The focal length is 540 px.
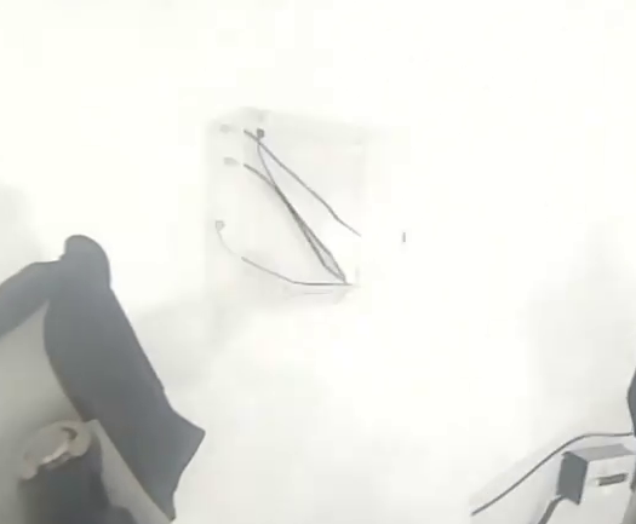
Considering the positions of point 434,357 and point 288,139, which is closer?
point 288,139

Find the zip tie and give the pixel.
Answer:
(303, 211)

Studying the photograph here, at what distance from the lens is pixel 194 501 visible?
304 mm

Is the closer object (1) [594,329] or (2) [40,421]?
(2) [40,421]

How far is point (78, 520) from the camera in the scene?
0.252 ft

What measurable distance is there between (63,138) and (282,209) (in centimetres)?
10.6

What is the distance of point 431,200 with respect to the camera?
1.146 ft

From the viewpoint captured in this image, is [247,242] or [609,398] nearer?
[247,242]

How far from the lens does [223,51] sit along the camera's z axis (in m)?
0.28

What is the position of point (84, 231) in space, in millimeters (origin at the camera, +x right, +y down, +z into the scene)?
(-103, -13, 268)

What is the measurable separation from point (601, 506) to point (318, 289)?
1763 mm

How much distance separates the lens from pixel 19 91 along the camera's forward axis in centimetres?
25.3

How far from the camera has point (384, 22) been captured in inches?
12.65

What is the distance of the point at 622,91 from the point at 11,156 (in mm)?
429

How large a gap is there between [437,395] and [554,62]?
0.26 meters

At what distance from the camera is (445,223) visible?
356mm

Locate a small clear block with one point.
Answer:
(333, 151)

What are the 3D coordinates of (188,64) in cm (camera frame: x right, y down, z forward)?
(-5.9, -9.5, 27.9)

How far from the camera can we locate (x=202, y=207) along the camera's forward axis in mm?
288
